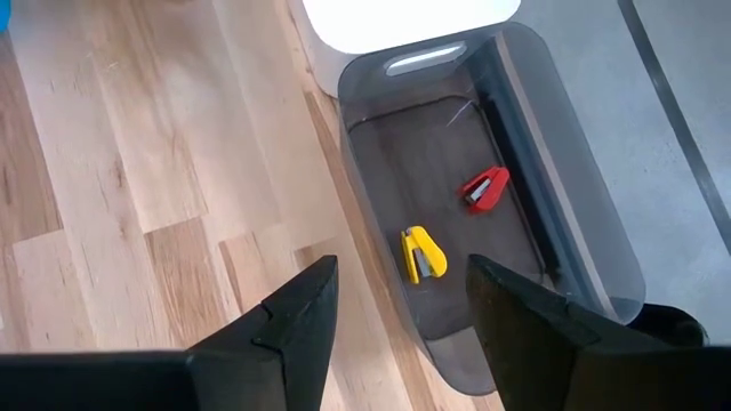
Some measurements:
If you had to point to where the red stapler located at [486, 190] isn't, would you point right or left of centre?
Answer: left
Treated as a south-up map, would the yellow stapler located at [419, 254] lie to the north of the red stapler located at [486, 190]?
Answer: yes
